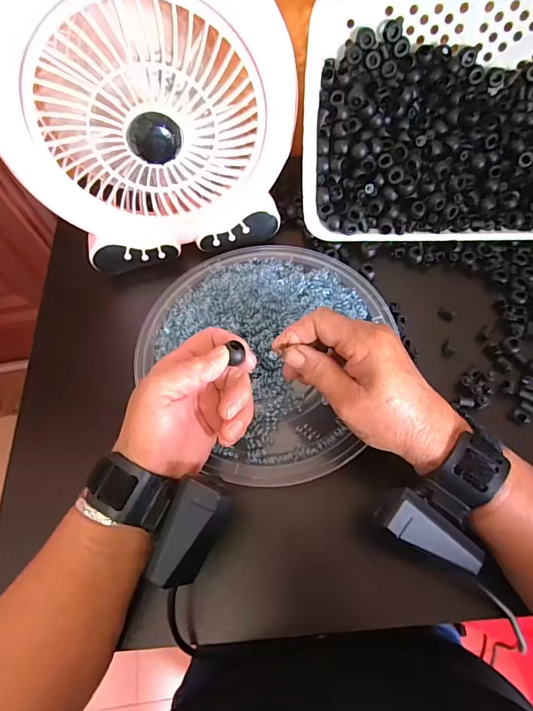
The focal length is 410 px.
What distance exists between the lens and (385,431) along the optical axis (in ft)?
0.87

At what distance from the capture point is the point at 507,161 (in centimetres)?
42.4

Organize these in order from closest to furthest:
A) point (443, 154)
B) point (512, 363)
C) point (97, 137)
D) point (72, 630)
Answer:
point (72, 630) < point (97, 137) < point (512, 363) < point (443, 154)

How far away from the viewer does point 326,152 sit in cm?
41.2

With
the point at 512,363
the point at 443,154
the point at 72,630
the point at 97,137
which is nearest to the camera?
the point at 72,630

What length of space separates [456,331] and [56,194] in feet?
1.29

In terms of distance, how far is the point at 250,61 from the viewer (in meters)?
0.31

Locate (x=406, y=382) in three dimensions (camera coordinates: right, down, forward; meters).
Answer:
(0.089, 0.017, 0.261)

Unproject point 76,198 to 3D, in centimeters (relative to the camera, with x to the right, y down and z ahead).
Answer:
(-17.4, -14.4, 37.7)

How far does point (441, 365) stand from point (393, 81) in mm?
284

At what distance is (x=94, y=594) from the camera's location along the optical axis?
26.0cm

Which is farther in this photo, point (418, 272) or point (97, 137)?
point (418, 272)

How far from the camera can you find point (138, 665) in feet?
3.01

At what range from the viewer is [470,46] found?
0.40m

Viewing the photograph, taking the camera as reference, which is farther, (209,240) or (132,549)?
(209,240)

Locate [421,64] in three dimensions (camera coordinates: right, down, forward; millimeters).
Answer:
(149, -280, 396)

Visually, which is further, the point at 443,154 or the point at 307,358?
the point at 443,154

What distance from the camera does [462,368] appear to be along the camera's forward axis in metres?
0.38

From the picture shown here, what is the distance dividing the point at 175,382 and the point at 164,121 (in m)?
0.21

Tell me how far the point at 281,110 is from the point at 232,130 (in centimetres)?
4.6

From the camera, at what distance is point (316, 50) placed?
404 mm

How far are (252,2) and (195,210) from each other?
17.3cm

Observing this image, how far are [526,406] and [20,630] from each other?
15.86 inches
